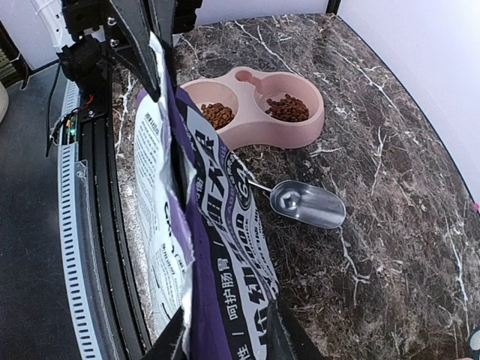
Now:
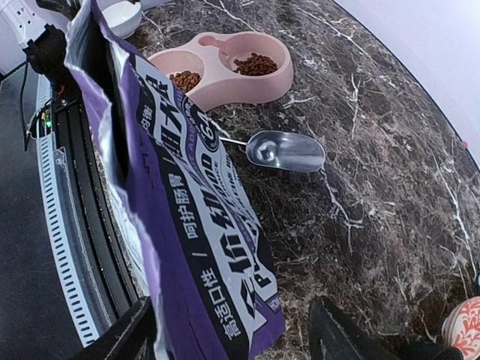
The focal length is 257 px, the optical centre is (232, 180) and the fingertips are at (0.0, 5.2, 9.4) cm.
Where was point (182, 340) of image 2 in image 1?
out of view
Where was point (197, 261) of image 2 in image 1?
[236, 340]
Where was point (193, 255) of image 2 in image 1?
[232, 335]
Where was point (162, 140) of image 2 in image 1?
[207, 210]
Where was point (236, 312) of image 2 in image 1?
out of view
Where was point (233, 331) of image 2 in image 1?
out of view
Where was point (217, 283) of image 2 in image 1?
[249, 357]
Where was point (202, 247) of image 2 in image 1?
[240, 327]
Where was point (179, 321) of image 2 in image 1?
out of view
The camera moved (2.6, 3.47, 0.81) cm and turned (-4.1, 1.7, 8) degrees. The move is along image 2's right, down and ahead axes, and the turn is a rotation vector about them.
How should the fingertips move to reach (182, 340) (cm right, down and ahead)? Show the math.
In image 1: out of view, so can't triangulate
Depth ≈ 7.9 cm
Right of the camera ≈ -1.8 cm
Down from the camera ≈ 5.8 cm
From the fingertips = (right, down, depth) − fingertips = (-1.8, 5.8, 7.9) − (0.0, 5.2, 9.4) = (-1.8, 0.6, -1.5) cm
Between the fingers? yes
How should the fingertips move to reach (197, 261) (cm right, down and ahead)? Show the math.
In image 1: (236, 340)
Lens distortion: too large to triangulate
Depth ≈ 11.1 cm
Right of the camera = (x − centre x) × depth ÷ focal length = (197 − 232) × 11.1 ÷ 257 = -1.5 cm
Down from the camera = (y − centre y) × depth ÷ focal length = (261 − 180) × 11.1 ÷ 257 = 3.5 cm
From the fingertips = (right, down, depth) − fingertips = (-1.5, 3.5, 11.1) − (0.0, 5.2, 9.4) = (-1.5, -1.7, 1.7) cm
Between the fingers? no
